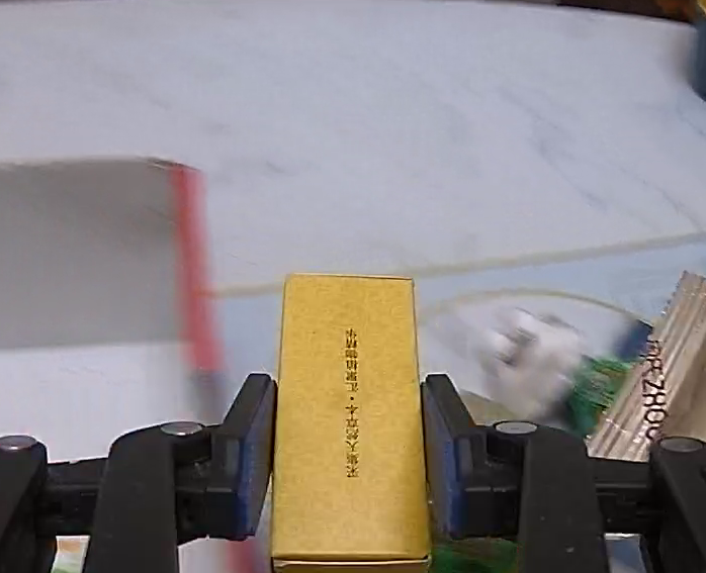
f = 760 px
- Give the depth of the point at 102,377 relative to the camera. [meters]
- about 0.329 m
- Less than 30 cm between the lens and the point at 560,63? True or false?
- false
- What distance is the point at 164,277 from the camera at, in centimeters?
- about 31.5 cm
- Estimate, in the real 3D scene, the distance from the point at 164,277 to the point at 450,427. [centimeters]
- about 21.7 cm
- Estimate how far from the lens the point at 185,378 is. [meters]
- about 0.336 m
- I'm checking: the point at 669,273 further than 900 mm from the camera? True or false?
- false
